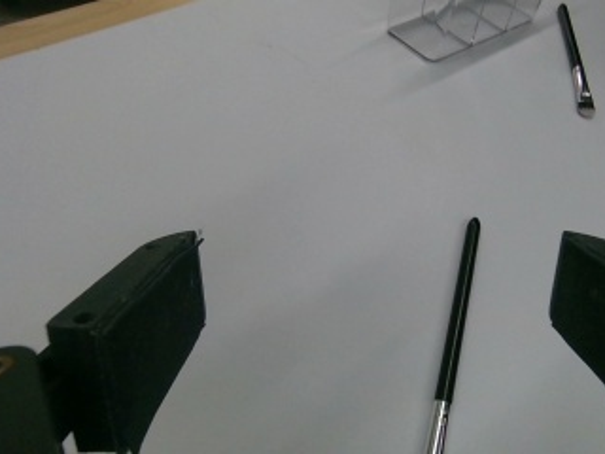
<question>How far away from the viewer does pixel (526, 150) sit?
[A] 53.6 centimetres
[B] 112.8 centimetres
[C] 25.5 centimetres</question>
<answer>[C]</answer>
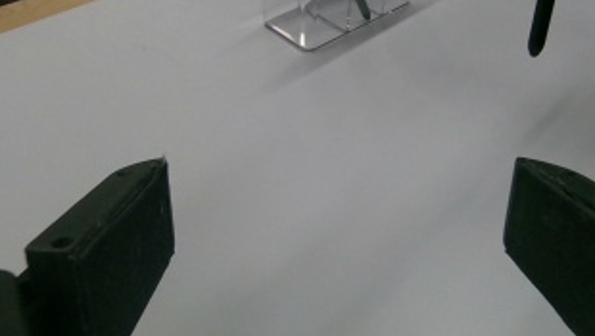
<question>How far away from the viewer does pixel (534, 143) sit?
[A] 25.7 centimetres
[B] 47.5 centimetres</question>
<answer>[A]</answer>
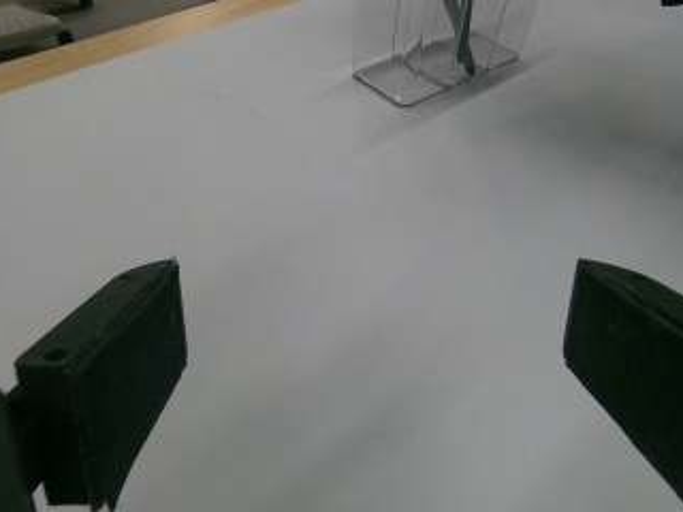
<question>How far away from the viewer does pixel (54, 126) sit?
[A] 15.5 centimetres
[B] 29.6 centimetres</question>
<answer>[B]</answer>
